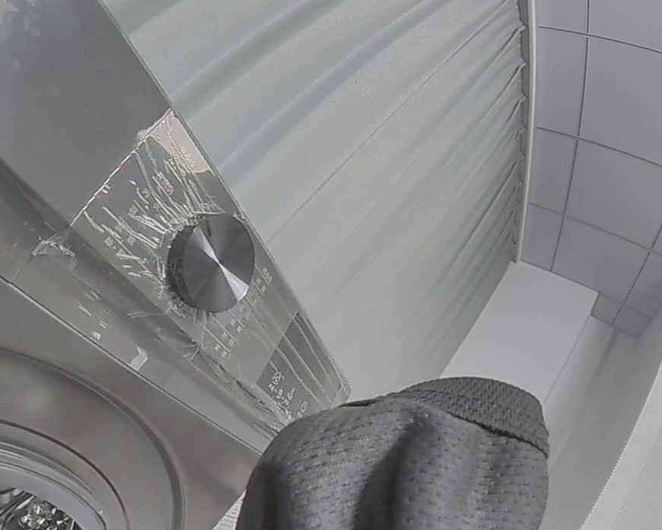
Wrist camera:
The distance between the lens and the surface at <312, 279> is 45.8 inches.
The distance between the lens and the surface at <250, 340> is 11.2 inches.
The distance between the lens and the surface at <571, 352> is 102.9 inches.
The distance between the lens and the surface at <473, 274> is 92.4 inches.
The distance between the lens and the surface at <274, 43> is 32.6 inches.
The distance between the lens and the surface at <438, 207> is 66.1 inches.
